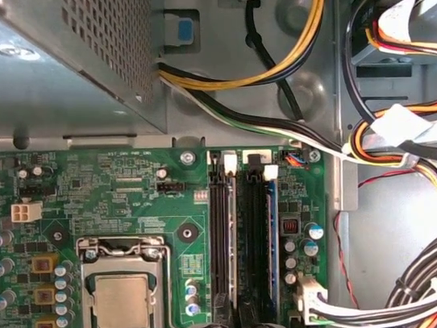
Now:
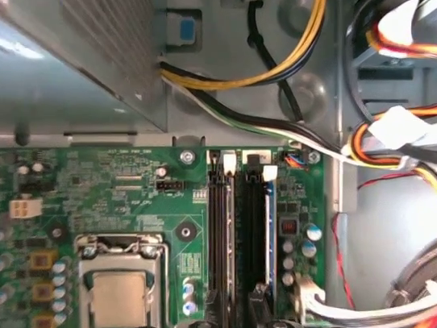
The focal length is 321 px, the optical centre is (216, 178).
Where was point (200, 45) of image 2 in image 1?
[198, 45]
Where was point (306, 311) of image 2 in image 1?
[310, 310]
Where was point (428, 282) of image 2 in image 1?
[433, 279]
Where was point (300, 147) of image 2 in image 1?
[300, 146]
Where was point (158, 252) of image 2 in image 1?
[160, 254]
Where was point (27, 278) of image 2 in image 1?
[29, 282]
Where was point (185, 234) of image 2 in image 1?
[186, 235]
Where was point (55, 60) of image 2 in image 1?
[54, 63]
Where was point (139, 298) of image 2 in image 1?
[142, 300]
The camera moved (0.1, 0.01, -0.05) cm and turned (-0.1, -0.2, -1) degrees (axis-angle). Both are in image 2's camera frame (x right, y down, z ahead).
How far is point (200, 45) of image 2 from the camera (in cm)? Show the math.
Same point in image 1: (198, 45)
Lens distortion: small
With the camera's turn undone = (198, 45) rotated by (0.1, 0.2, 1) degrees = (201, 44)
Parallax in x = 201 - 200 = 1 px, too small to triangulate
Estimated depth ≈ 19.5 cm
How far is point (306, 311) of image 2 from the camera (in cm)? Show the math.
Same point in image 1: (310, 310)
Lens distortion: small
With the camera's turn undone = (310, 310) rotated by (0.1, 0.2, 1) degrees = (309, 311)
Parallax in x = 309 - 306 = 3 px, too small to triangulate
Estimated depth ≈ 16.5 cm
